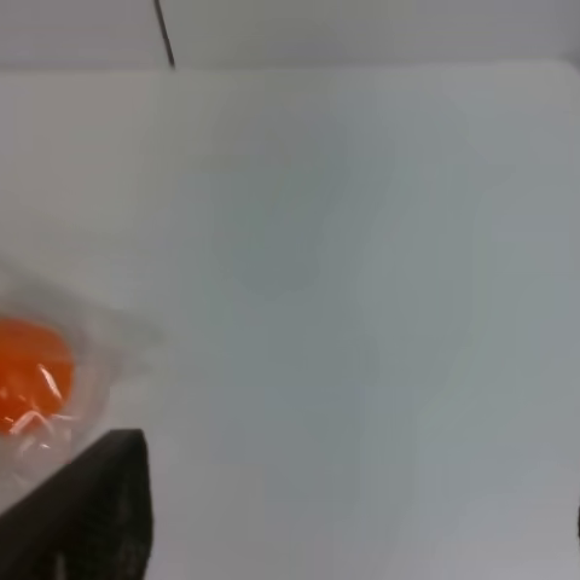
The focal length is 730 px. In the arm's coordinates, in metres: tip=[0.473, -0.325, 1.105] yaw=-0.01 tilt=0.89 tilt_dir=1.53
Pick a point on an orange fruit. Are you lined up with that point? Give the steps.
Orange fruit: pixel (10, 376)
Spot straight below the gripper: below the image
Error right in the image ≈ -0.215 m
Error up in the image ≈ 0.161 m
Image right, in the arm's axes = (cos(yaw), sin(yaw)) = (cos(-0.01), sin(-0.01)) = (1.000, -0.010)
Image up, in the arm's axes = (-sin(yaw), cos(yaw)) = (0.010, 1.000)
Move = error right × image right + error up × image up = -0.215 × (1.000, -0.010) + 0.161 × (0.010, 1.000) = (-0.213, 0.163) m
Goal = tip + move = (0.473, -0.325) + (-0.213, 0.163) = (0.260, -0.162) m
Distance to move = √((-0.213)² + 0.163²) = 0.268 m
Lined up (within 0.02 m)? 0.268 ≥ 0.02, so no
